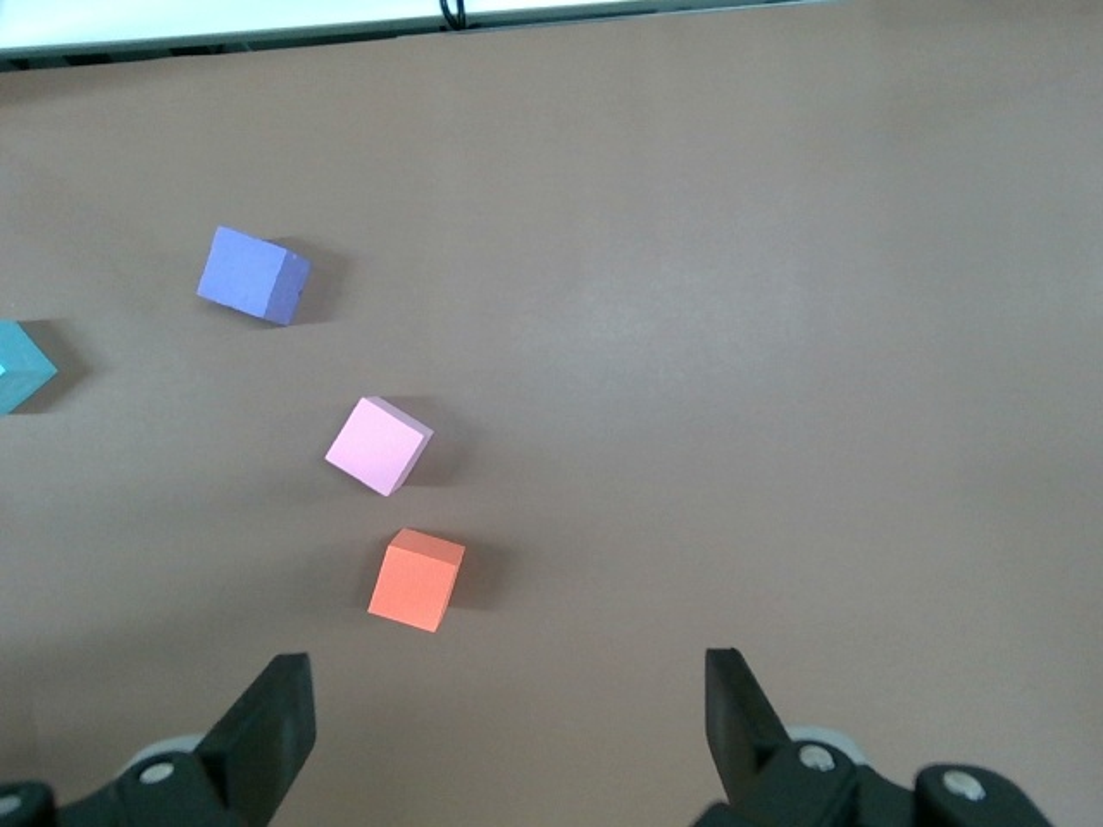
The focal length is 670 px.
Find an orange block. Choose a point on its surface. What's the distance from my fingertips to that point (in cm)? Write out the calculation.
Where the fingertips would meet: pixel (511, 659), depth ≈ 16.4 cm
Orange block: pixel (419, 569), depth ≈ 54.9 cm
Ahead = object depth − fingertip depth = 54.9 − 16.4 = 38.5 cm
Right of the fingertips ≈ -10.1 cm
Down from the fingertips ≈ 6.6 cm
Total distance = √(ahead² + right² + down²) = √(38.5² + (-10.1)² + 6.6²) = 40.3 cm
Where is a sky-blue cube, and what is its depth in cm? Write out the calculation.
Pixel: (254, 276)
Edges: (242, 310), (266, 241)
Span in pixels = √((266 − 242)² + (310 − 241)²) = 73 px
Real span ≈ 5.9 cm
Distance = focal length × real span ÷ span in pixels = 670 × 5.9 ÷ 73 = 54.2 cm
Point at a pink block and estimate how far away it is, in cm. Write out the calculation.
Pixel: (381, 440)
Edges: (358, 478), (400, 410)
Span in pixels = √((400 − 358)² + (478 − 410)²) = 80 px
Real span ≈ 6.4 cm
Distance = focal length × real span ÷ span in pixels = 670 × 6.4 ÷ 80 = 53.6 cm
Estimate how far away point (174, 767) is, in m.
0.104
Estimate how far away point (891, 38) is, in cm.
59.5
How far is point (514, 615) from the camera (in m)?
0.611
